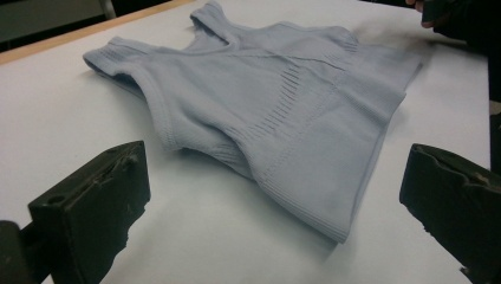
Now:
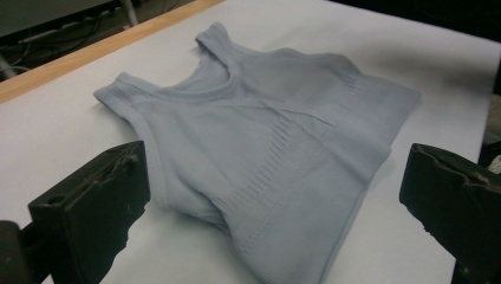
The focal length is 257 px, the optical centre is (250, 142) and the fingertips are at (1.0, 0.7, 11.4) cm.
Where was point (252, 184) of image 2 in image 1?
[266, 121]
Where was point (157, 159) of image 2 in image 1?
[160, 96]
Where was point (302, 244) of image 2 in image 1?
[327, 177]
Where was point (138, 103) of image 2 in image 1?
[135, 58]
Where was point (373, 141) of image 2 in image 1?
[387, 84]
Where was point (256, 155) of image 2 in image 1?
[267, 97]
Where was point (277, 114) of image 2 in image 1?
[285, 61]
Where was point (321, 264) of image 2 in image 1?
[352, 196]
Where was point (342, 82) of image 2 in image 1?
[342, 48]
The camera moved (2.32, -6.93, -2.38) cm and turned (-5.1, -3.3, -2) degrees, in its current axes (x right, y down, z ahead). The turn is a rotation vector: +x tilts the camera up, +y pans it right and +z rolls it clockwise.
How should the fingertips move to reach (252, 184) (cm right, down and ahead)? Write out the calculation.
Same point in image 1: (266, 121)
Lens distortion: small
Corrected for the turn = (266, 121) rotated by (5.1, 3.3, 2) degrees = (282, 98)
Disparity in y = 98 − 184 = -86 px
Pixels from centre = 98 − 142 = -44 px
Depth = (focal length × move down − pixels from centre × move ahead) ÷ disparity = (257 × (-6.93) − (-44) × (-2.38)) ÷ (-86) = (-1781.01 − 104.72) ÷ (-86) = -1885.73 ÷ (-86) = 21.9 cm
Right of the camera = (x − centre x) × depth ÷ focal length = (252 − 250) × 21.9 ÷ 257 = 0.2 cm
Down from the camera = (y − centre y) × depth ÷ focal length = (184 − 142) × 21.9 ÷ 257 = 3.6 cm
Offset = (right, down, depth) − fingertips = (0.2, 3.6, 21.9) − (1.0, 0.7, 11.4) = (-0.8, 2.9, 10.5) cm
If I closed now, would that point be between the fingertips? no
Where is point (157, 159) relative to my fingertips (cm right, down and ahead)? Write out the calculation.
Same point in image 1: (160, 96)
Lens distortion: small
Corrected for the turn = (160, 96) rotated by (5.1, 3.3, 2) degrees = (177, 70)
Disparity in y = 70 − 159 = -89 px
Pixels from centre = 70 − 142 = -72 px
Depth = (focal length × move down − pixels from centre × move ahead) ÷ disparity = (257 × (-6.93) − (-72) × (-2.38)) ÷ (-89) = (-1781.01 − 171.36) ÷ (-89) = -1952.37 ÷ (-89) = 21.9 cm
Right of the camera = (x − centre x) × depth ÷ focal length = (157 − 250) × 21.9 ÷ 257 = -7.9 cm
Down from the camera = (y − centre y) × depth ÷ focal length = (159 − 142) × 21.9 ÷ 257 = 1.4 cm
Offset = (right, down, depth) − fingertips = (-7.9, 1.4, 21.9) − (1.0, 0.7, 11.4) = (-8.9, 0.7, 10.5) cm
If I closed now, would that point be between the fingertips? no
